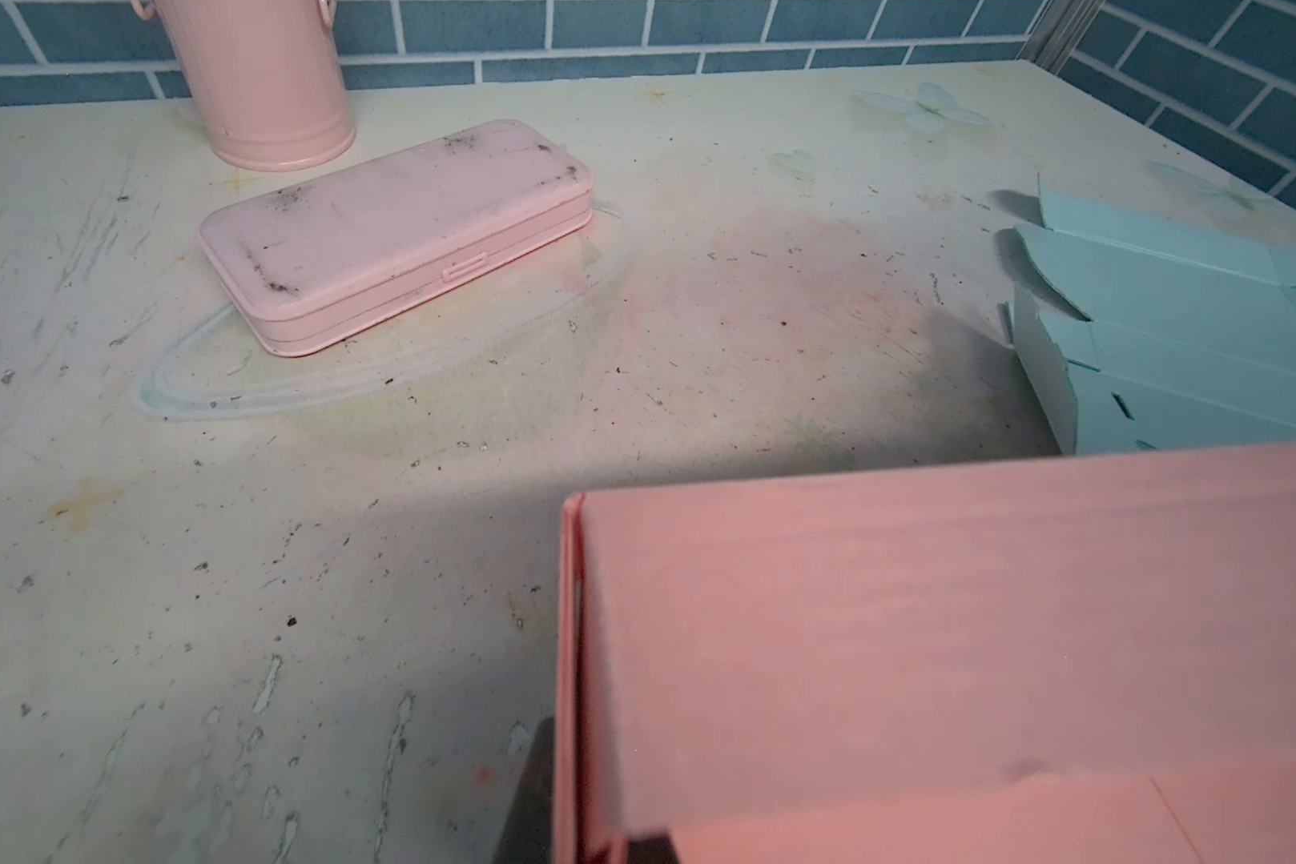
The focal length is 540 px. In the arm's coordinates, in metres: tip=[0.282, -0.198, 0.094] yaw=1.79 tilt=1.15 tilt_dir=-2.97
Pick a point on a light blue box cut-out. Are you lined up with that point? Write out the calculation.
Light blue box cut-out: at (1215, 351)
Where the gripper would land if lowered vertically: (572, 741)
Error right in the picture ≈ 0.382 m
Error up in the picture ≈ 0.208 m
Picture right, in the arm's axes = (cos(yaw), sin(yaw)) = (cos(1.79), sin(1.79)) = (-0.217, 0.976)
Picture up, in the arm's axes = (-sin(yaw), cos(yaw)) = (-0.976, -0.217)
Move = error right * picture right + error up * picture up = 0.382 * (-0.217, 0.976) + 0.208 * (-0.976, -0.217) = (-0.286, 0.328) m
Target = tip + move = (0.282, -0.198) + (-0.286, 0.328) = (-0.004, 0.130) m
Length of the move = sqrt((-0.286)^2 + 0.328^2) = 0.435 m
Lined up (within 0.02 m)? 0.435 >= 0.02, so no
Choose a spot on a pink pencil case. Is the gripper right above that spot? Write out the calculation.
Pink pencil case: at (328, 255)
Where the gripper would land if lowered vertically: (572, 741)
Error right in the picture ≈ -0.111 m
Error up in the picture ≈ 0.204 m
Picture right, in the arm's axes = (cos(yaw), sin(yaw)) = (cos(1.79), sin(1.79)) = (-0.217, 0.976)
Picture up, in the arm's axes = (-sin(yaw), cos(yaw)) = (-0.976, -0.217)
Move = error right * picture right + error up * picture up = -0.111 * (-0.217, 0.976) + 0.204 * (-0.976, -0.217) = (-0.175, -0.153) m
Target = tip + move = (0.282, -0.198) + (-0.175, -0.153) = (0.107, -0.351) m
Length of the move = sqrt((-0.175)^2 + (-0.153)^2) = 0.232 m
Lined up (within 0.02 m)? 0.232 >= 0.02, so no
